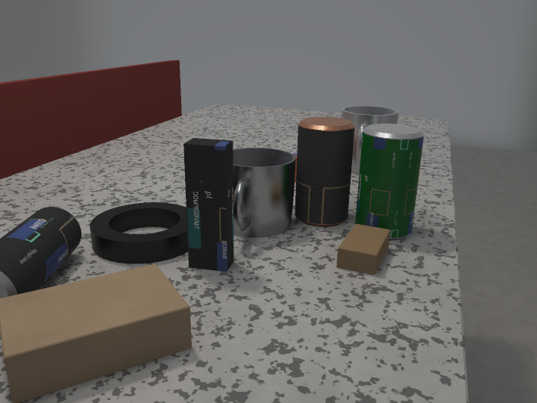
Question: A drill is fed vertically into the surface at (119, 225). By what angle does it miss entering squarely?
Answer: about 90°

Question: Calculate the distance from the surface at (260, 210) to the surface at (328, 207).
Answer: about 3.4 inches

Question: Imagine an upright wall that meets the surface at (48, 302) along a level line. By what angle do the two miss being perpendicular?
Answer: about 0°

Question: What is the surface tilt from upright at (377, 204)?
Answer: about 0°

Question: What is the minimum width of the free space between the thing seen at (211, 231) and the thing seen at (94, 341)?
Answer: about 2.5 inches

